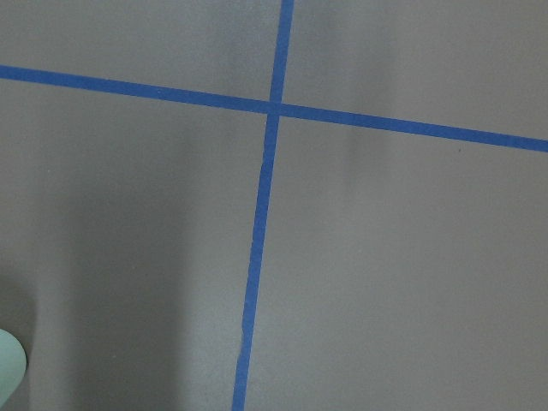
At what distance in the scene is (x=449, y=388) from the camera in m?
0.342

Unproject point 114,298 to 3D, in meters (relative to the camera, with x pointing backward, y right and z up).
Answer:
(-0.316, -0.128, -0.076)

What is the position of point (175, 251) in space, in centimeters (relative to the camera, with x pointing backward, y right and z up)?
(-31.9, -8.0, -3.8)

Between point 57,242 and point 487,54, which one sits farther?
point 487,54

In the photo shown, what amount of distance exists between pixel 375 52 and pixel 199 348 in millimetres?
283

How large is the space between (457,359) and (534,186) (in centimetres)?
16.4

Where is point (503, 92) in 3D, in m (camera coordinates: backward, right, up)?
(-0.336, 0.195, 0.095)

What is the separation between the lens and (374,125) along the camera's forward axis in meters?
0.328

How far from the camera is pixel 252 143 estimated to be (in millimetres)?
321

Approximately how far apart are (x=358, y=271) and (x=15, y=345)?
0.275 metres

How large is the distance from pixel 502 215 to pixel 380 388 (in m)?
0.182

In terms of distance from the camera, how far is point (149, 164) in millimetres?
315

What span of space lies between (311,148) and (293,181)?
31 mm

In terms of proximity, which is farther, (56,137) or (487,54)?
(487,54)

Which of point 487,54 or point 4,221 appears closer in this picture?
point 4,221

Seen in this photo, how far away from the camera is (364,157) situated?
329mm

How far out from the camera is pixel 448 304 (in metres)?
0.339

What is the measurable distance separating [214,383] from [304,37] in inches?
11.53

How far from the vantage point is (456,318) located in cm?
34.1

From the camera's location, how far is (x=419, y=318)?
33.8cm

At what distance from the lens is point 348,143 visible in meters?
0.327
